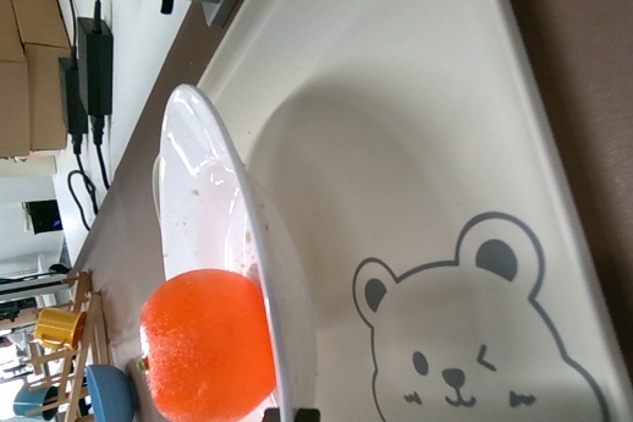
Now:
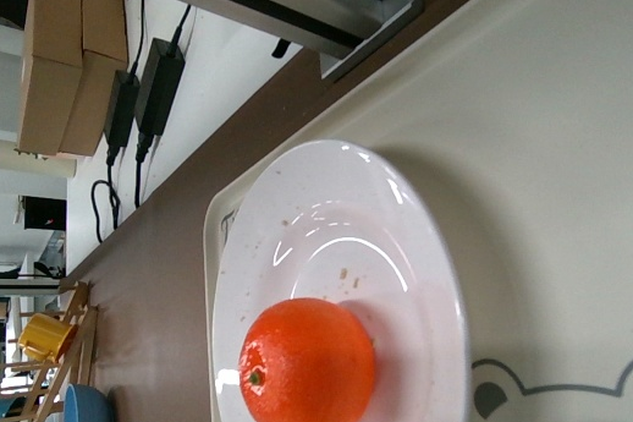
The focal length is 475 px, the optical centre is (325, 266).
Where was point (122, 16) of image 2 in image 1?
[54, 0]
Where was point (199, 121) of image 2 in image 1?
[135, 93]
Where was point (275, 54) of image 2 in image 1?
[164, 11]
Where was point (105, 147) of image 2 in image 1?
[69, 137]
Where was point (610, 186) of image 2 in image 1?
[423, 74]
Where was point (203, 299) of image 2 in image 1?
hidden
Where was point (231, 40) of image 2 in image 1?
[142, 5]
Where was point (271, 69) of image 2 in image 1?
[175, 26]
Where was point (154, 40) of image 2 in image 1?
[78, 20]
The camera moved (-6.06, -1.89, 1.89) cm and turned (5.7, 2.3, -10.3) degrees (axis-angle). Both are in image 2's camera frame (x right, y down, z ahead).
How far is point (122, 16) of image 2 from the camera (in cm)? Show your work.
In image 1: (54, 0)
Lens distortion: small
With the camera's turn undone = (54, 0) rotated by (-5.7, -2.3, 10.3) degrees = (90, 11)
Disparity in x = 90 - 122 = -32 px
Pixels from centre = 90 - 325 = -235 px
Depth = (focal length * move right - pixels from centre * move ahead) / disparity = (475 * (-6.06) - (-235) * 1.89) / (-32) = (-2878.5 - (-444.15)) / (-32) = -2434.35 / (-32) = 76.1 cm
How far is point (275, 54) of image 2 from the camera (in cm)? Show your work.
In image 1: (164, 11)
Lens distortion: small
With the camera's turn undone = (164, 11) rotated by (-5.7, -2.3, 10.3) degrees = (194, 41)
Disparity in x = 194 - 275 = -81 px
Pixels from centre = 194 - 325 = -131 px
Depth = (focal length * move right - pixels from centre * move ahead) / disparity = (475 * (-6.06) - (-131) * 1.89) / (-81) = (-2878.5 - (-247.59)) / (-81) = -2630.91 / (-81) = 32.5 cm
